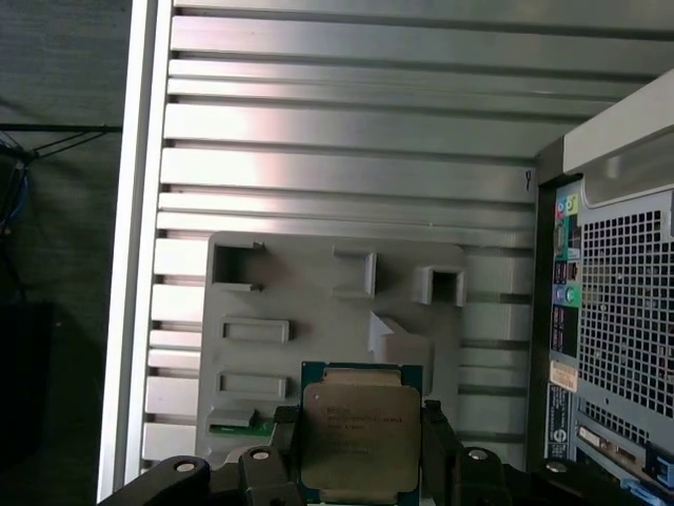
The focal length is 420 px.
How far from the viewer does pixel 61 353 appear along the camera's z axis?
3.955 feet

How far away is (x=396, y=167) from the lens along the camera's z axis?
36.5 cm

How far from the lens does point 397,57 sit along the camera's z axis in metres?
0.368

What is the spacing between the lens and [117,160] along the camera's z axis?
1239mm

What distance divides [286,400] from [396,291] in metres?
0.128

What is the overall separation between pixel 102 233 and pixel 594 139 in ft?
4.216

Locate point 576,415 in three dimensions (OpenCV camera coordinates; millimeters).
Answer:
(191, 125, 328)

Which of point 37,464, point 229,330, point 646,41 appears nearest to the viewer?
point 229,330

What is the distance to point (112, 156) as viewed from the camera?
48.79 inches

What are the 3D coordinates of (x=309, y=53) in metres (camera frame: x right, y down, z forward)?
(-0.023, -0.181, 0.369)

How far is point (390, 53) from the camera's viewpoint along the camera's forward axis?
0.368 m

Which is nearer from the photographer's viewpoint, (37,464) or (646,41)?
(646,41)

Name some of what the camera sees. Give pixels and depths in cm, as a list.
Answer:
- fixture (337, 317): 35.3 cm
- cpu (358, 434): 15.0 cm

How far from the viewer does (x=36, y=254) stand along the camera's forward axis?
1224 millimetres

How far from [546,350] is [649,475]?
117 mm

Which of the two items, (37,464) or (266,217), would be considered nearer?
(266,217)

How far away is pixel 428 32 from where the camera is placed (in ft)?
1.209

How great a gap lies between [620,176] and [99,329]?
131.0 centimetres
